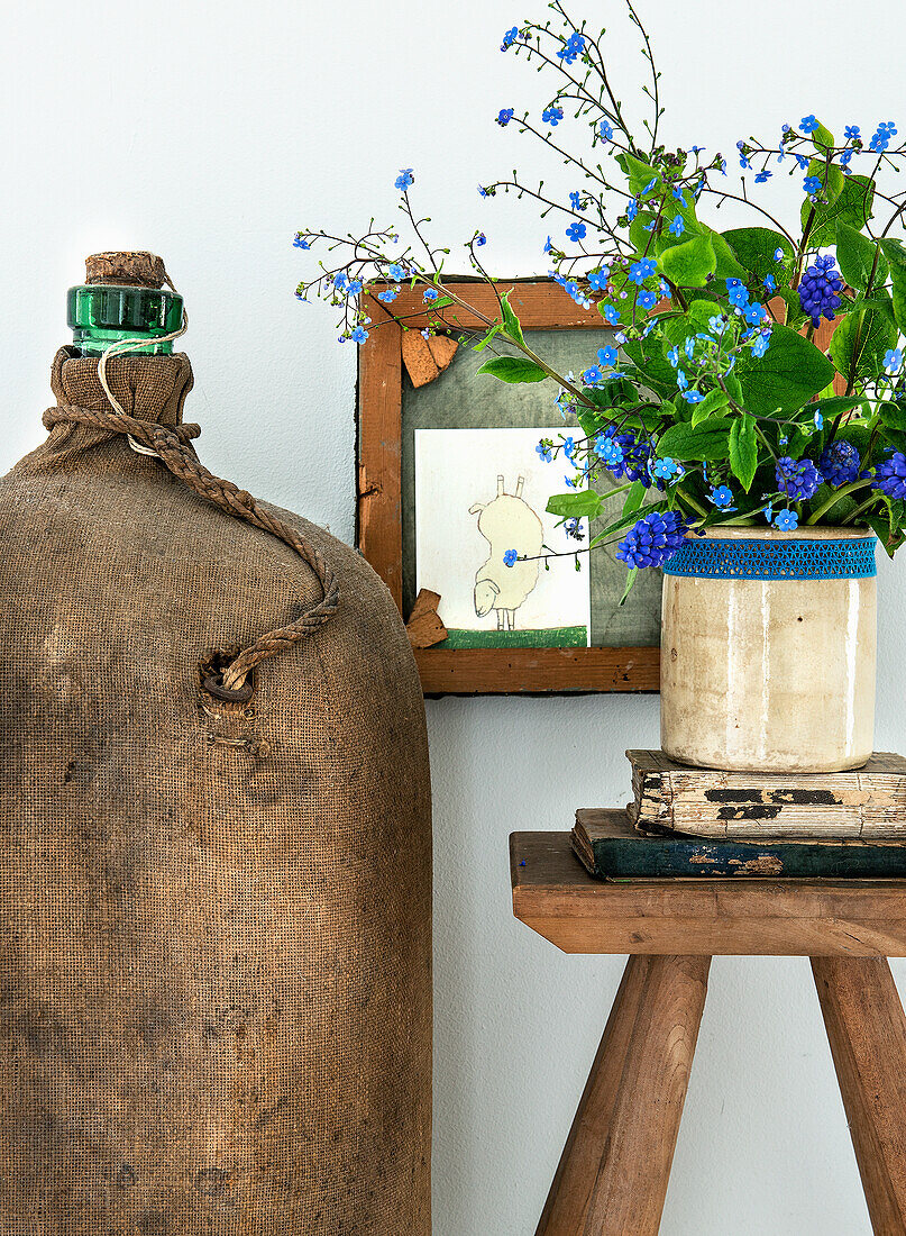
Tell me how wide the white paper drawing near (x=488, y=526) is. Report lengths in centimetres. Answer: 11.1 cm
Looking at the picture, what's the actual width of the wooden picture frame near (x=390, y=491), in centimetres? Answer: 26.5 cm
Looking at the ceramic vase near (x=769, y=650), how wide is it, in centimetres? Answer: 12.1 cm
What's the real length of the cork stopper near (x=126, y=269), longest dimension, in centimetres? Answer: 4.3 cm
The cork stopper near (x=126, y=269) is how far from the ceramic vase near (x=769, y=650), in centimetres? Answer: 39.0 cm
